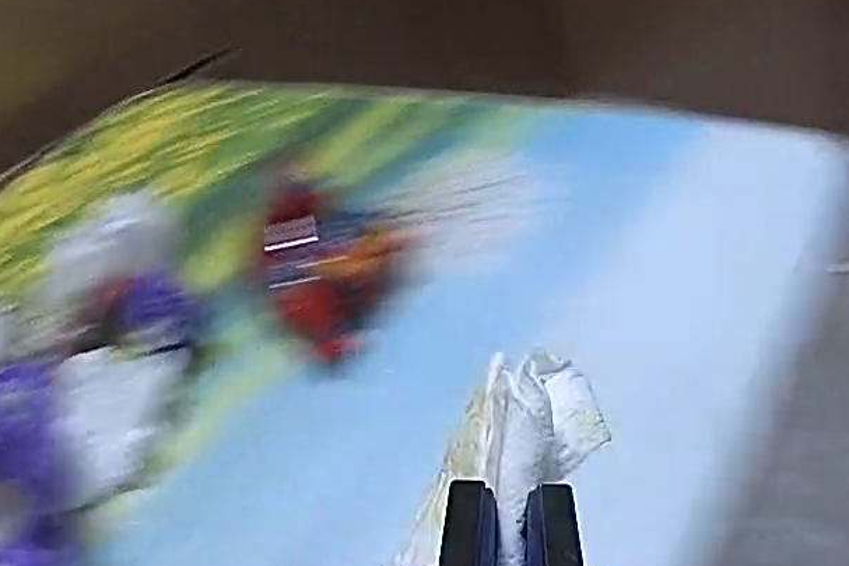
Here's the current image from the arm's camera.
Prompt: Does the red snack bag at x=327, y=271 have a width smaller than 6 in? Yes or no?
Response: yes

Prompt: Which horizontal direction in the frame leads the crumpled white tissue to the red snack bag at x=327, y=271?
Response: left

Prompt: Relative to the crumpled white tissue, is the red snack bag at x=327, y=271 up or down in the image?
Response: up

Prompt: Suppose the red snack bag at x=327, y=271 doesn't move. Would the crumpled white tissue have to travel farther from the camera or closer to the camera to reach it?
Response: farther

